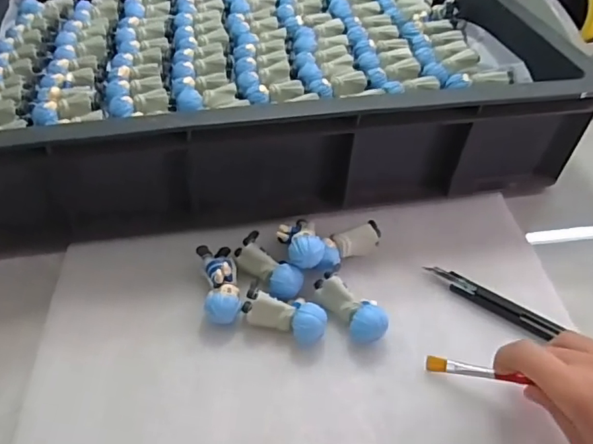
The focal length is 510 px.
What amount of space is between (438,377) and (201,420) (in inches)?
6.63

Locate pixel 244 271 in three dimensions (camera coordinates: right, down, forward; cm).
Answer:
(-4.4, 4.0, 41.6)

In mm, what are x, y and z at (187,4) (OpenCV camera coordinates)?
(-135, -269, 600)

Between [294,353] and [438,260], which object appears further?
[438,260]

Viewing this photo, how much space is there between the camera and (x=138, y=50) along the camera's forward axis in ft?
1.70

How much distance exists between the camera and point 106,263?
414mm

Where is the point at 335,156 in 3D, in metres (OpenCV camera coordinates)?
(0.034, -0.058, 0.450)

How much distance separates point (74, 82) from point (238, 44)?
17.9cm

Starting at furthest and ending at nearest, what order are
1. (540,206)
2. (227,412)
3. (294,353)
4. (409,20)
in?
(409,20) → (540,206) → (294,353) → (227,412)

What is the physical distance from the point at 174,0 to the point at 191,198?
315 mm

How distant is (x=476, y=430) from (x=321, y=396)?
0.336 feet

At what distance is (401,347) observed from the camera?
39.1 centimetres

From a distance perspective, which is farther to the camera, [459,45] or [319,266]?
[459,45]

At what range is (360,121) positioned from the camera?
40.4 cm

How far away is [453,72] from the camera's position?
20.59 inches

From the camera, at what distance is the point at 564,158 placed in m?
0.50

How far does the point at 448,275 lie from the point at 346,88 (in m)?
0.20

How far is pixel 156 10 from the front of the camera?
582 mm

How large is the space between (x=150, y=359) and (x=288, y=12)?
428 mm

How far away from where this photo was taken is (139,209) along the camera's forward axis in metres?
0.42

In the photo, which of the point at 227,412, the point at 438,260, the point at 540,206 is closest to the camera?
the point at 227,412

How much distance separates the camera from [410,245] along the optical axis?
0.46 m

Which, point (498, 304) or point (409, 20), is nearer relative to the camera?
point (498, 304)
